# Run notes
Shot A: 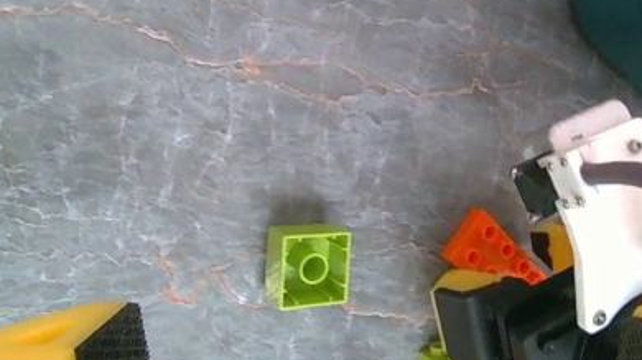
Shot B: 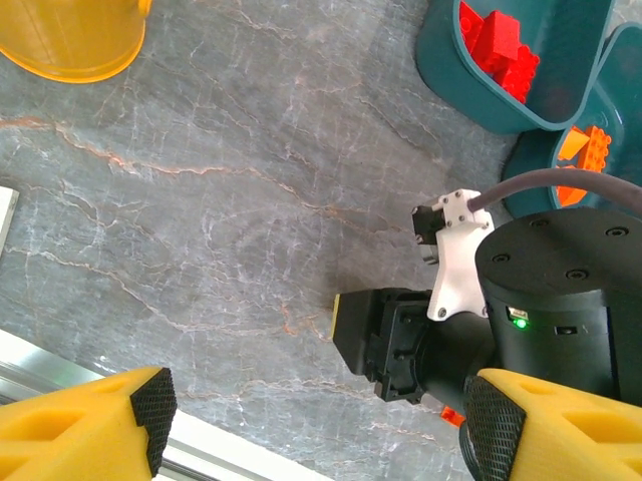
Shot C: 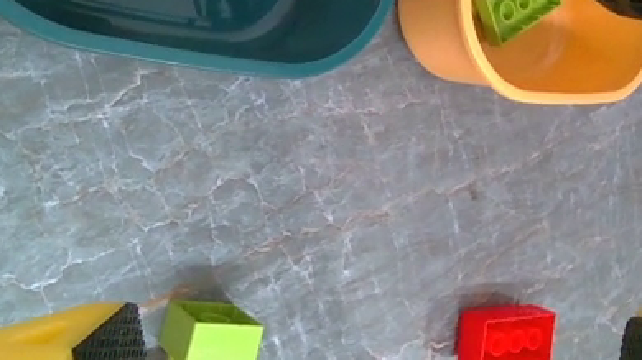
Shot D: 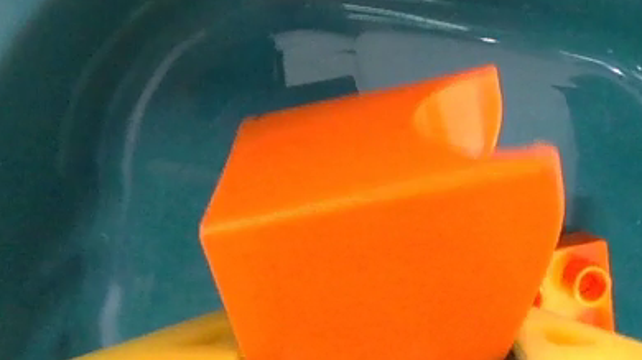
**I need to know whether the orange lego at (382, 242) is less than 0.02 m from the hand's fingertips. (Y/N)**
N

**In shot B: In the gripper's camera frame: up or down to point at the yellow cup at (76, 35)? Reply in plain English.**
Needs to go up.

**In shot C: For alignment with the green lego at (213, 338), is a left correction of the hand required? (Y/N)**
Y

